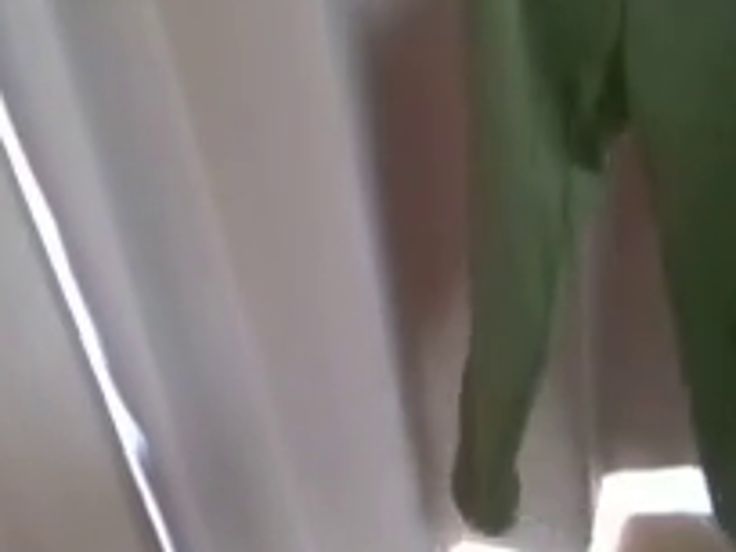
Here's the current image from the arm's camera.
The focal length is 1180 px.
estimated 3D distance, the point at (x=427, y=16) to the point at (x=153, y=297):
0.22 m
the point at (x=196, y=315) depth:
0.69 m
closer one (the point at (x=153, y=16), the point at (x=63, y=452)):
The point at (x=153, y=16)
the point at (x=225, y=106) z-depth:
0.63 m
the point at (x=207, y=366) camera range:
0.72 m
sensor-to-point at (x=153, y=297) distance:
0.67 m
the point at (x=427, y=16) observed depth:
0.66 m
